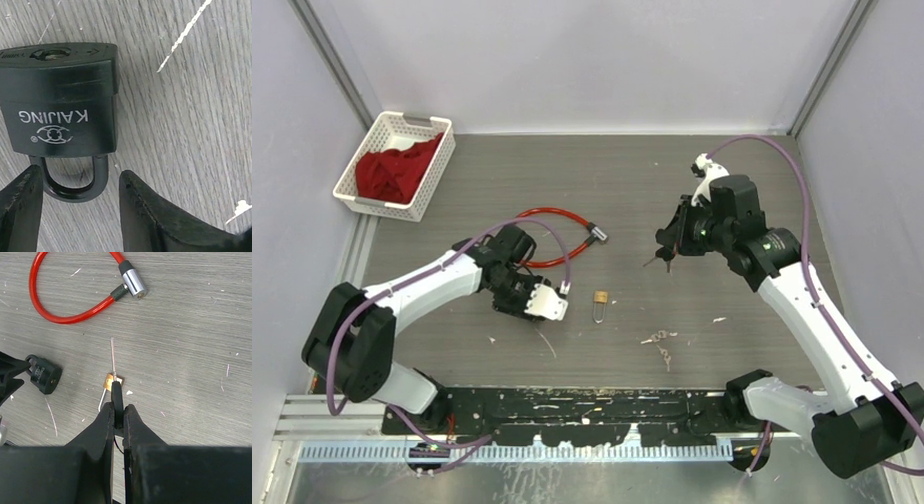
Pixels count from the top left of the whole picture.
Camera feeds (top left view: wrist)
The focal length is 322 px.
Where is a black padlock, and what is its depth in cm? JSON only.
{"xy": [54, 101], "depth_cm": 13.4}
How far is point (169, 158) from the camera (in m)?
0.173
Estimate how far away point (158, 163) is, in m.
0.176
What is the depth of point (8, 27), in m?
0.151
